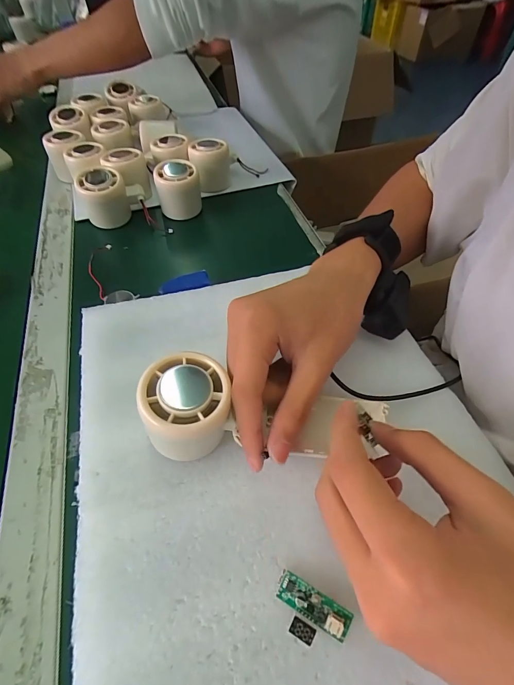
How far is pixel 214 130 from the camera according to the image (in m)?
0.710

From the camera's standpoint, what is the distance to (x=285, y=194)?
50.6 cm

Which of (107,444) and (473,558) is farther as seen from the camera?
(107,444)

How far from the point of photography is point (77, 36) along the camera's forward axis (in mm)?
573

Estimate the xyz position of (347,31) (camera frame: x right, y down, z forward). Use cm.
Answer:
(18.5, -63.3, 69.9)

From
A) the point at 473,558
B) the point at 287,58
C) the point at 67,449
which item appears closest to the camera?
the point at 473,558

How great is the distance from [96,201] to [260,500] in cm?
38.0

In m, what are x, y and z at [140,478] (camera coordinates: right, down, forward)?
(-0.076, 0.089, 0.224)

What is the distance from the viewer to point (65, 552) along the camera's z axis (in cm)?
22.5

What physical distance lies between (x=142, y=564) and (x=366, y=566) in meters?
0.129

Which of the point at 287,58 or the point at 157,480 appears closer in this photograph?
the point at 157,480

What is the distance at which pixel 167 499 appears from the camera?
8.45 inches

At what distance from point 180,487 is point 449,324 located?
0.834 feet

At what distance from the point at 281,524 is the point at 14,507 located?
0.188m

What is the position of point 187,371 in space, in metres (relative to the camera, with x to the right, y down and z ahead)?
(-0.042, 0.018, 0.210)

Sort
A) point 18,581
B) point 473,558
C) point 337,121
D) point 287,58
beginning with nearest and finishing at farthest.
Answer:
point 473,558 → point 18,581 → point 287,58 → point 337,121

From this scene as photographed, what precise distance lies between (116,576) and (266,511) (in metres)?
0.089

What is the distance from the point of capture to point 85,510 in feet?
0.693

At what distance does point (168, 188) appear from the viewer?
42.2 cm

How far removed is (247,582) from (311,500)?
0.057 m

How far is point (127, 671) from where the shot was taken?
166 mm

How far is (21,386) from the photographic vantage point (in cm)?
30.1

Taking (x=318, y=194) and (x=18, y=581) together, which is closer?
(x=18, y=581)
